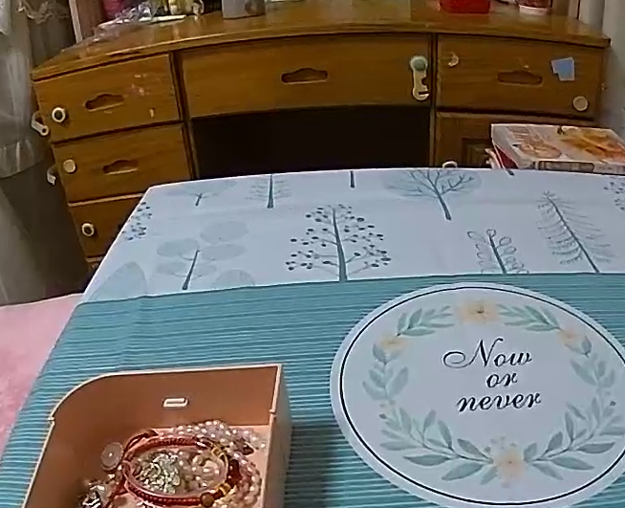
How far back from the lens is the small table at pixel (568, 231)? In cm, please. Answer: That's 49.8 centimetres.
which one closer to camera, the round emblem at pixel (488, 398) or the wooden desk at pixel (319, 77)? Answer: The round emblem, I think.
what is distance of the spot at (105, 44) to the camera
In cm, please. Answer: 121.3 centimetres from the camera.
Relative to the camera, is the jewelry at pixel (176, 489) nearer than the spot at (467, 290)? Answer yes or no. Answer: Yes.
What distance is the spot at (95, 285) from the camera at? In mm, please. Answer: Maybe 493 millimetres.
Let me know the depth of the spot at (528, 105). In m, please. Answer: Depth: 1.093 metres.
